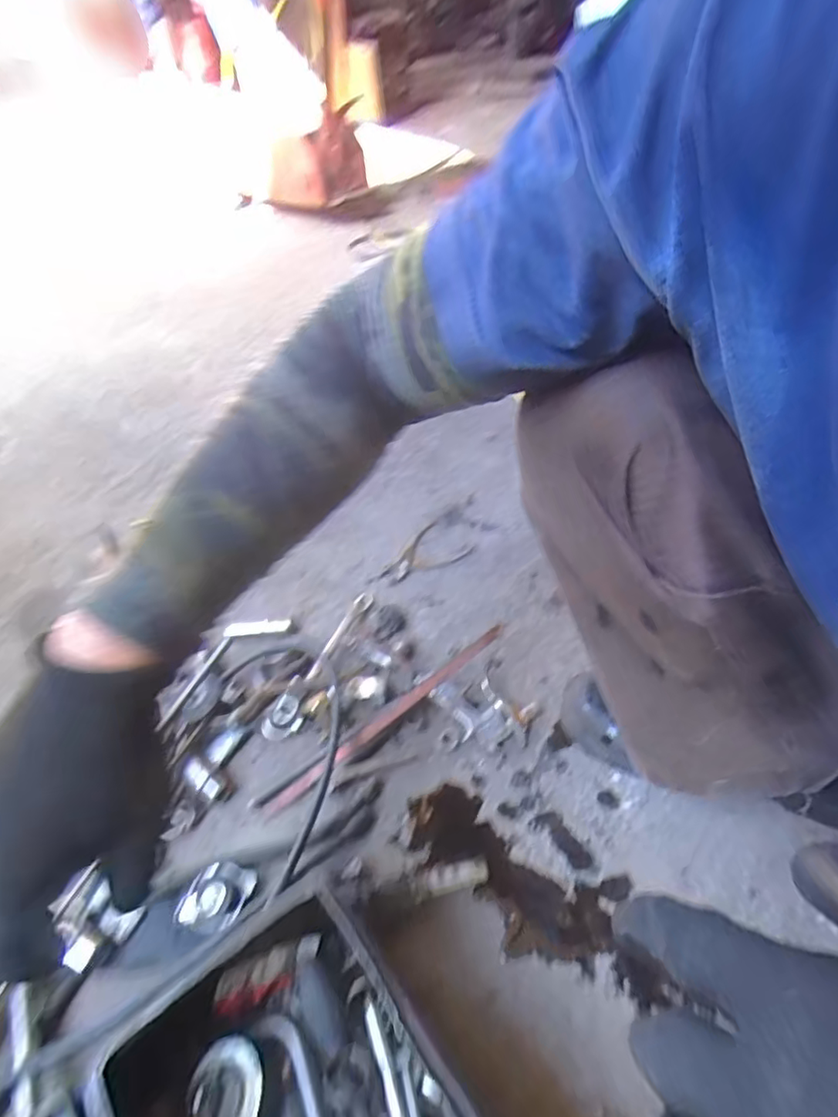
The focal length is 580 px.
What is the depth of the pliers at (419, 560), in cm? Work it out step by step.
Edges: (373, 583), (443, 515)
Actual span across the line of sight ≈ 13.0 cm
Apparent span = √((443 − 373)² + (583 − 515)²) = 98 px
Depth = focal length × actual span / apparent span = 580 × 13.0 / 98 = 76.9 cm
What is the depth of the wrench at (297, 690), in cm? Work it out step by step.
Edges: (374, 598), (268, 740)
Actual span across the line of sight ≈ 20.2 cm
Apparent span = √((374 − 268)² + (740 − 598)²) = 177 px
Depth = focal length × actual span / apparent span = 580 × 20.2 / 177 = 66.2 cm
